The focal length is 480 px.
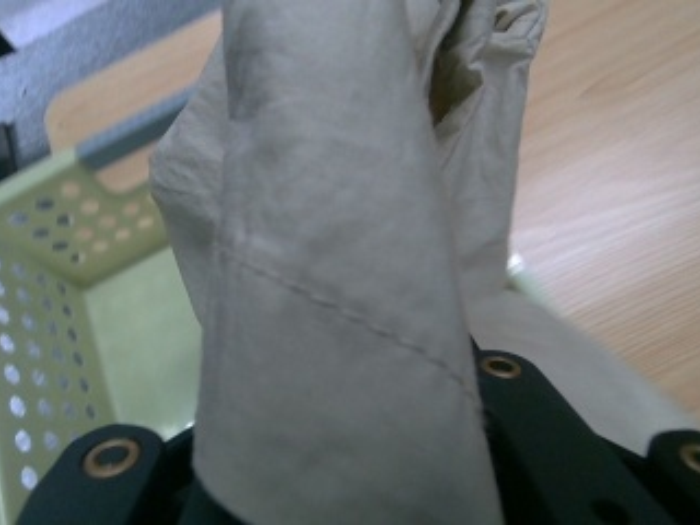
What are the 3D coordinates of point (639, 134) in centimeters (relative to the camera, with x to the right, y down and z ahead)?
(16.3, -7.2, 27.6)

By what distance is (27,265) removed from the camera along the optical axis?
0.807 ft

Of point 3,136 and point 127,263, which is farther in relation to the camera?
point 3,136

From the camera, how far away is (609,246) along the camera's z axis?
0.838 ft

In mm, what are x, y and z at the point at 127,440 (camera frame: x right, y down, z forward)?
(-31, 25, 65)

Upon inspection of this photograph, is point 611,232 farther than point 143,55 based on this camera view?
No

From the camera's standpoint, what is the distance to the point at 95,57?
4.246 ft

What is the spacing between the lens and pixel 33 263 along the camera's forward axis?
25.1 centimetres

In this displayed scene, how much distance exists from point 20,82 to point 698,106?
63.06 inches

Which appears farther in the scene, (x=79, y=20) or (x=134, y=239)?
(x=79, y=20)

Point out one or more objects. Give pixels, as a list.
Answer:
- cloth (337, 272)

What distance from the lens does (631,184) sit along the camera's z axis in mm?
266

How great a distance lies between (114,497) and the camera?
0.179 feet

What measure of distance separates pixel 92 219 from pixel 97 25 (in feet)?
4.647

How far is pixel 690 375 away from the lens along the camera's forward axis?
0.751ft

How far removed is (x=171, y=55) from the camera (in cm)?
35.3

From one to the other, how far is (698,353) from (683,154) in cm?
11.0

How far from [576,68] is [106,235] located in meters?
0.299
